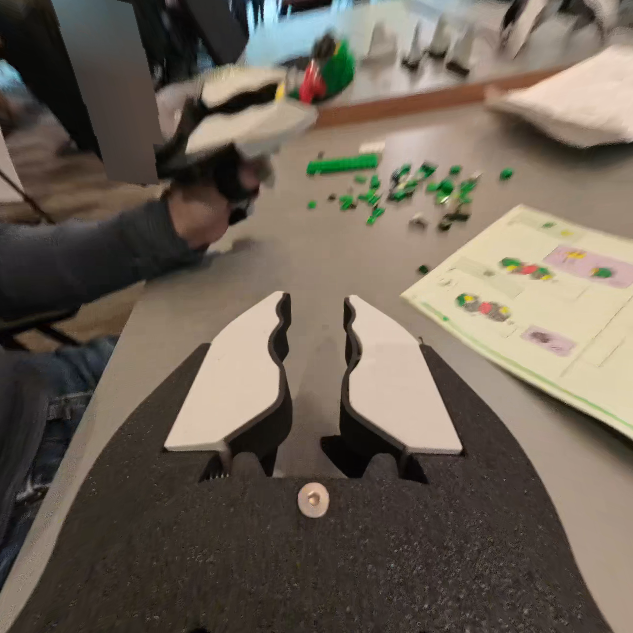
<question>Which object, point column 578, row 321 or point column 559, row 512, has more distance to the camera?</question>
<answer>point column 578, row 321</answer>
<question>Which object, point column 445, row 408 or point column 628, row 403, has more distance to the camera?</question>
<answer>point column 628, row 403</answer>
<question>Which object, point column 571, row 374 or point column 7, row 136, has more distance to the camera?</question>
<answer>point column 7, row 136</answer>
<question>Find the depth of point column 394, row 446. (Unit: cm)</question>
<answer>6.3</answer>
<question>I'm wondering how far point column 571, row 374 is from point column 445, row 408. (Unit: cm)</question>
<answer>15.4</answer>
